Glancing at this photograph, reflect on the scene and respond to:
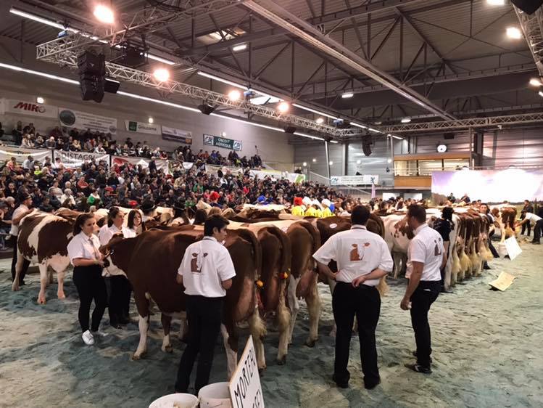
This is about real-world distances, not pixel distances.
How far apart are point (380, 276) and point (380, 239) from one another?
1.12ft

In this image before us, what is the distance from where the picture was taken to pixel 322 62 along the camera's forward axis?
1759 centimetres

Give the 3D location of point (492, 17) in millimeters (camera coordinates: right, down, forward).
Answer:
(7544, -6369, 12961)

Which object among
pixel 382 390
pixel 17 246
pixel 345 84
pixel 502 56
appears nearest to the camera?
pixel 382 390

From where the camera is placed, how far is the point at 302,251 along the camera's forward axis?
478cm

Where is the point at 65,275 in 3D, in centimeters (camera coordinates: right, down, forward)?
(-458, 159, 847)

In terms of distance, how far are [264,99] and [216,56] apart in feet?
28.9

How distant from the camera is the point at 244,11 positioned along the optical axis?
12.5m

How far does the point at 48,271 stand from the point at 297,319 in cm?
503

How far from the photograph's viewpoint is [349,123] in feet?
82.0

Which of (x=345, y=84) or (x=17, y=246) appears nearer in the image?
(x=17, y=246)

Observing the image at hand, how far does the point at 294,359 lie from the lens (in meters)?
4.38

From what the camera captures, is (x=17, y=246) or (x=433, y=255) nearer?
(x=433, y=255)

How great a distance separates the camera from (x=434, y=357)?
450cm

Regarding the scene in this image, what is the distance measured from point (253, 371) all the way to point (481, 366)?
2.95m

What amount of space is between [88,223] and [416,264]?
3.83 m

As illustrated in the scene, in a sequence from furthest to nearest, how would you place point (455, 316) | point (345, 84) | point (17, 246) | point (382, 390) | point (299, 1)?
point (345, 84) > point (299, 1) > point (17, 246) > point (455, 316) > point (382, 390)

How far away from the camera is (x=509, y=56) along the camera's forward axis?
16568mm

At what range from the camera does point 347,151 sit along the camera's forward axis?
3762cm

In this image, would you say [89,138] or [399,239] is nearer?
[399,239]

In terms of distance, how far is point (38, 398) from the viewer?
11.7 feet

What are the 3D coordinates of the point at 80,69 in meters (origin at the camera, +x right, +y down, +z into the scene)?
(-6.17, -4.35, 12.31)

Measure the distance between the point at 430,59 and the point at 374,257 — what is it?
54.7 feet
